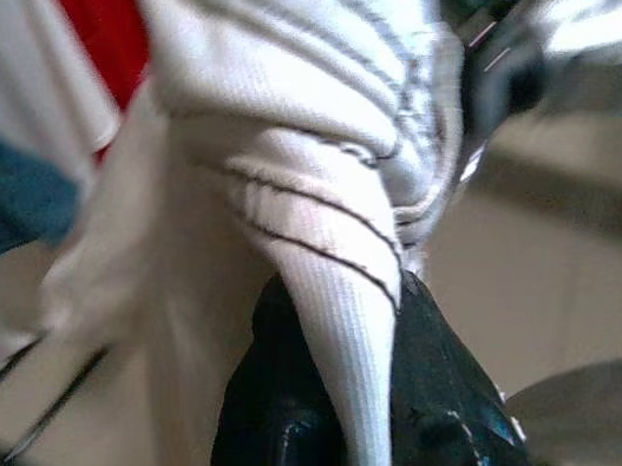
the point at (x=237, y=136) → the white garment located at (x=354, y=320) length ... 1 in
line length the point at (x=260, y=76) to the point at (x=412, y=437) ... 2 in
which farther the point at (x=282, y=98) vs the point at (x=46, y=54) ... the point at (x=46, y=54)
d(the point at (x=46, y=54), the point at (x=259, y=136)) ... 22 in
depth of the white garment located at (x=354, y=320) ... 2 in
